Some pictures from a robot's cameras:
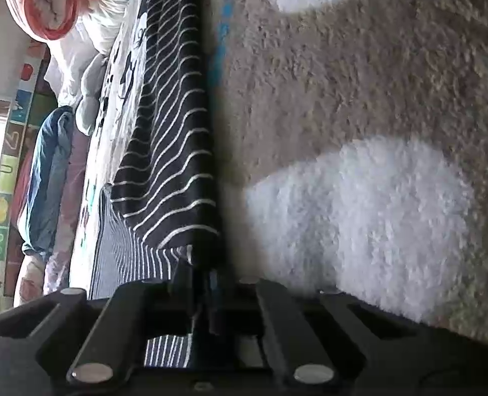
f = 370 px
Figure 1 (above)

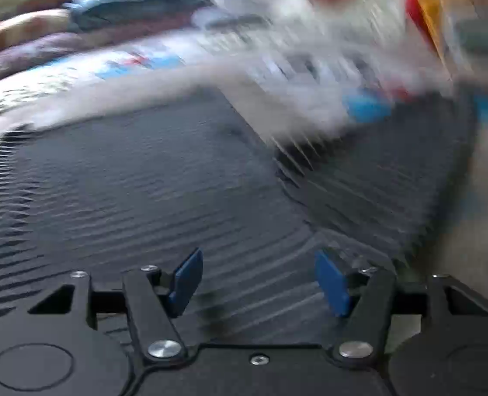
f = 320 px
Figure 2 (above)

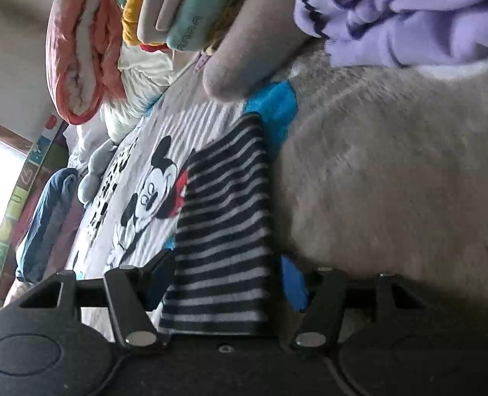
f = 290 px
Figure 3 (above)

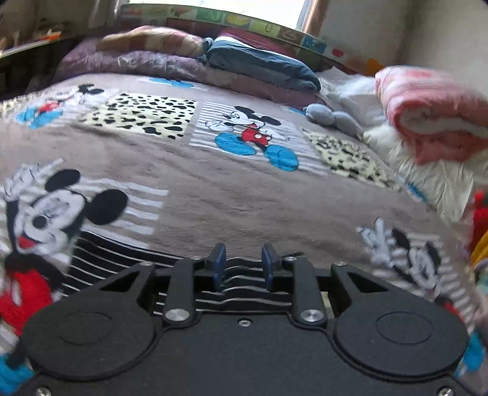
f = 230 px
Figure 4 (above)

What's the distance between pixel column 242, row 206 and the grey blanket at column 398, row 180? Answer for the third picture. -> 102 mm
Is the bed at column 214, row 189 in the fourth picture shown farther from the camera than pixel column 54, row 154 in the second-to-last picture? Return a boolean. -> false
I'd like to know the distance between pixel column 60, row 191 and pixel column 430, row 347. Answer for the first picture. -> 1377 mm
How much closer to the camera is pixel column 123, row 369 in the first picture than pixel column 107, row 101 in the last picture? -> 469 mm
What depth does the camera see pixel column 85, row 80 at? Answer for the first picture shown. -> 1054 mm
